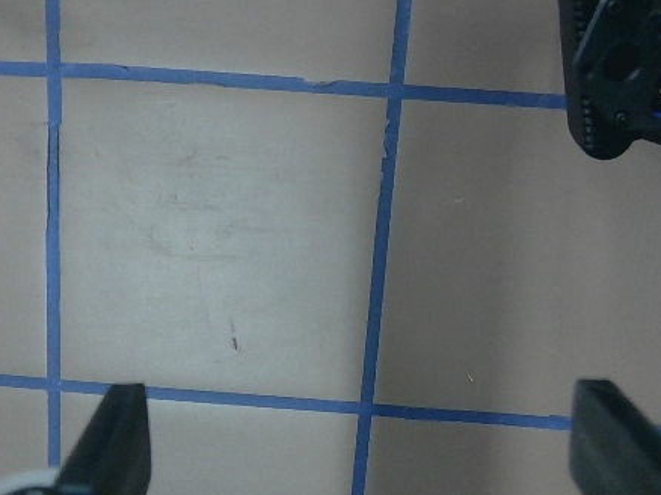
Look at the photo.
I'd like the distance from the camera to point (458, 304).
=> 51.5 cm
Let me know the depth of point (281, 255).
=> 50.8 cm
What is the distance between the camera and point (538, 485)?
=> 53.9 cm
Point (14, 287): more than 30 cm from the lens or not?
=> Yep
